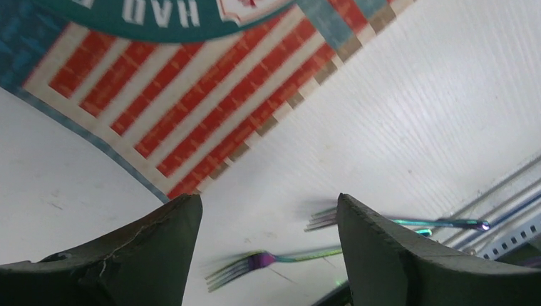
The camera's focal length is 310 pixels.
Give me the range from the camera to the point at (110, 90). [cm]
17.6 centimeters

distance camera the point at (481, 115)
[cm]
23.5 centimeters

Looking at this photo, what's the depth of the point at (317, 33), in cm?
17.6 centimeters

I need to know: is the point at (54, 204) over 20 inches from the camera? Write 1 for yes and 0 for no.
0

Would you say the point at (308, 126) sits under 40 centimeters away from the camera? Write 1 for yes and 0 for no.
1

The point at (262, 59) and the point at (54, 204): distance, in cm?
17.1 centimeters

